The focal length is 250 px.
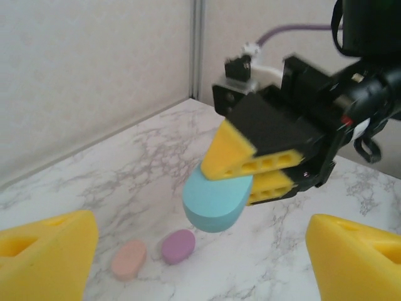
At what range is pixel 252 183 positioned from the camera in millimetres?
166

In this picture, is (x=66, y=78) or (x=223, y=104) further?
(x=66, y=78)

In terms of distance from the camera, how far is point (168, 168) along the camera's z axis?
57.7cm

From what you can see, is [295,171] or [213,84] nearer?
[295,171]

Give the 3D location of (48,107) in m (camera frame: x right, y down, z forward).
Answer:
(-0.334, -0.095, 0.542)

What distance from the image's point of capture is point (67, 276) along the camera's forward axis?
7.8 centimetres

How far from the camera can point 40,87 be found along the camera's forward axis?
51.1cm

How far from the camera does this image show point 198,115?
0.801m

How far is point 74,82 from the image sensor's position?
565 mm

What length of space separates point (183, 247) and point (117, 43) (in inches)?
20.15

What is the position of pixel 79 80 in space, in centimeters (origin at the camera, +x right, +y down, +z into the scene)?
(-28.0, -16.3, 57.3)

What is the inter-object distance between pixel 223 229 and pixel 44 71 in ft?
1.730

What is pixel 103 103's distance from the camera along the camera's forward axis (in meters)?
0.657

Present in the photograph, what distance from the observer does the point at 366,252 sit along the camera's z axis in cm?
6.7

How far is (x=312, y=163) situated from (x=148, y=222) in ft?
1.138

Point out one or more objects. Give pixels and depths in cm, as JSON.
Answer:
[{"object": "closed teal case", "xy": [213, 204], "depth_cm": 15.2}]

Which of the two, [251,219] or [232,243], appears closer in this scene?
[232,243]

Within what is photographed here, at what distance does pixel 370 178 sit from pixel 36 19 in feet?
2.589
